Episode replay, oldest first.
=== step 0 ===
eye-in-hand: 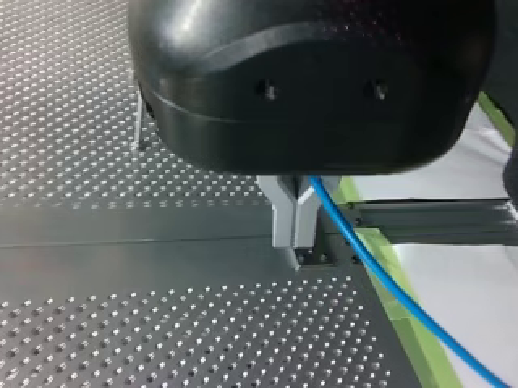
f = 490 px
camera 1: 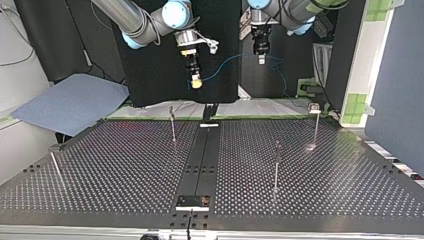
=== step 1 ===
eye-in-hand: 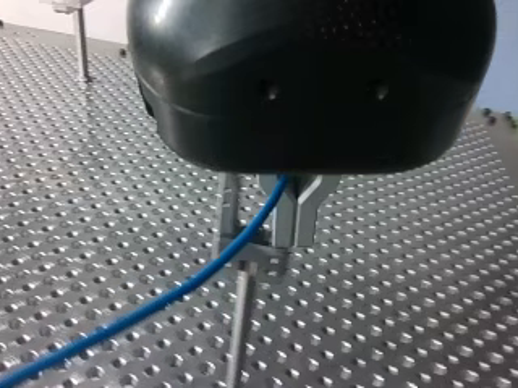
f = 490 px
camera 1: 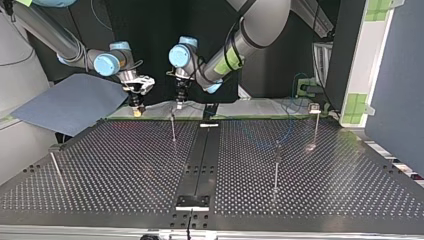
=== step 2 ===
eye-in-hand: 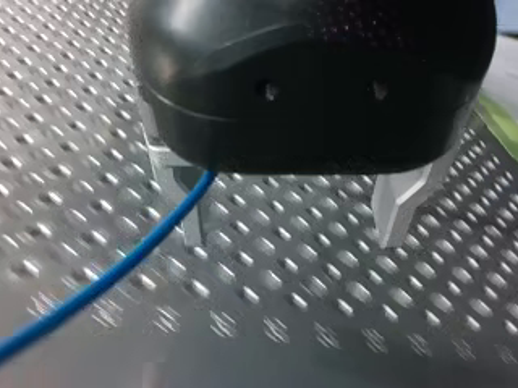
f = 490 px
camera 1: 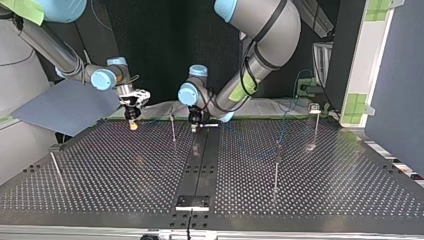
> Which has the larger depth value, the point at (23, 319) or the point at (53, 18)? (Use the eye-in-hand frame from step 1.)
The point at (53, 18)
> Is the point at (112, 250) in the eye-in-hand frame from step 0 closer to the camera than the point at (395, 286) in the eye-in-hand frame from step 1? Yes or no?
No
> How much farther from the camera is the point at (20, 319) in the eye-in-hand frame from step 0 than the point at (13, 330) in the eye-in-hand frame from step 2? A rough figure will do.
313 mm
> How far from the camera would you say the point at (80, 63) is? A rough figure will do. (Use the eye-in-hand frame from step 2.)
Approximately 309 mm
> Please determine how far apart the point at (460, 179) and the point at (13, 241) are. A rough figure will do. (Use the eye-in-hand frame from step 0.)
Approximately 658 mm
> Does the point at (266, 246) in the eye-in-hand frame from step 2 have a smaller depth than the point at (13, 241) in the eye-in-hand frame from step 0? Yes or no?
Yes
